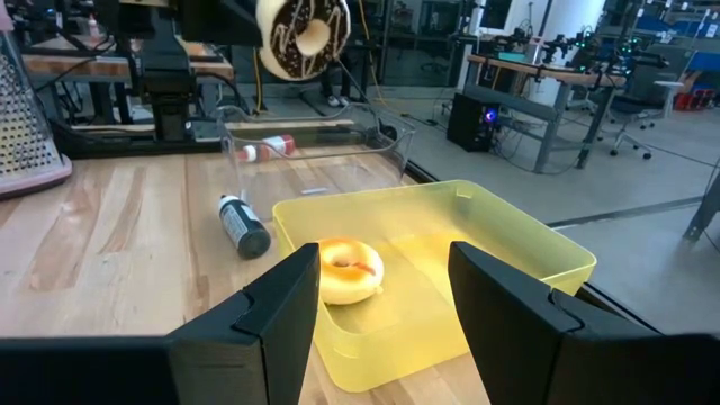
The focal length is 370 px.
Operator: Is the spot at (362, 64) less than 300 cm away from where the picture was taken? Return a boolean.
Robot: false
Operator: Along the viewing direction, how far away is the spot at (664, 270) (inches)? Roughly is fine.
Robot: about 79 in
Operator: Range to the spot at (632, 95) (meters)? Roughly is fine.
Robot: about 3.32 m
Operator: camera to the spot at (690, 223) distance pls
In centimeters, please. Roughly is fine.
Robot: about 249 cm
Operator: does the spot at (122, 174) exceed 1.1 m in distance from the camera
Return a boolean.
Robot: false
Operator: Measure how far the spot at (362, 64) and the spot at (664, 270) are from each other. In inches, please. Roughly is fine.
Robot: about 140 in
